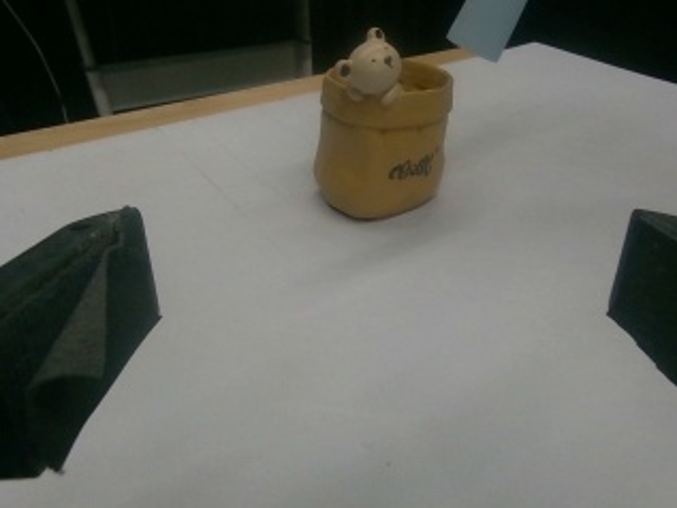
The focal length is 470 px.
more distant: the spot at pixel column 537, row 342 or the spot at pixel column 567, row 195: the spot at pixel column 567, row 195
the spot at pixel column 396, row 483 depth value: 16 cm
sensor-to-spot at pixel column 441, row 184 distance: 33 cm
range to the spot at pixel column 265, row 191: 32 cm
